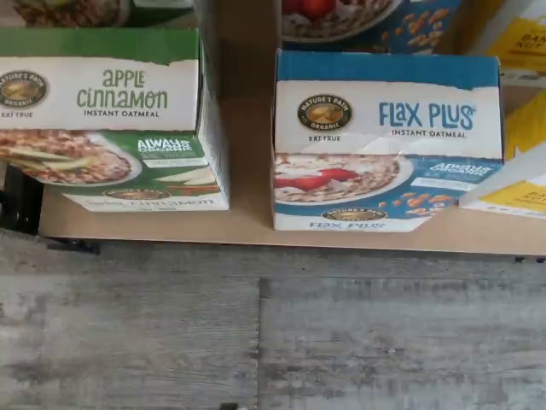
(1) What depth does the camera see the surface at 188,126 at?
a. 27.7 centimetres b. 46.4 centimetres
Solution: a.
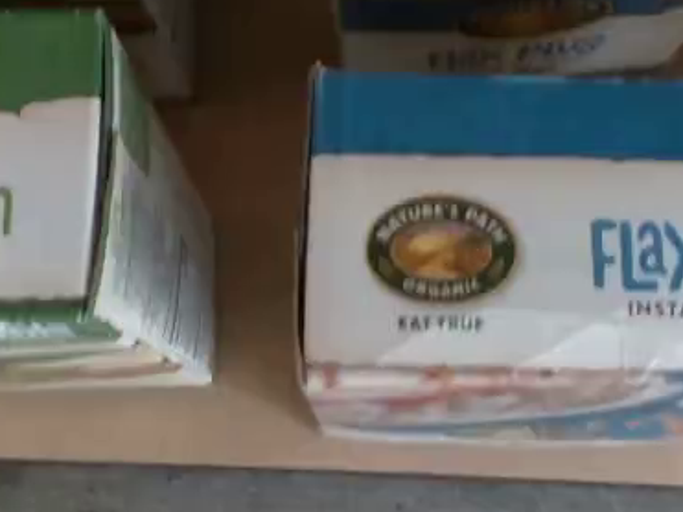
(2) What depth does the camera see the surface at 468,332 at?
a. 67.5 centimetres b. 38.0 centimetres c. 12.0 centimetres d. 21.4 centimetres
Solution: d.
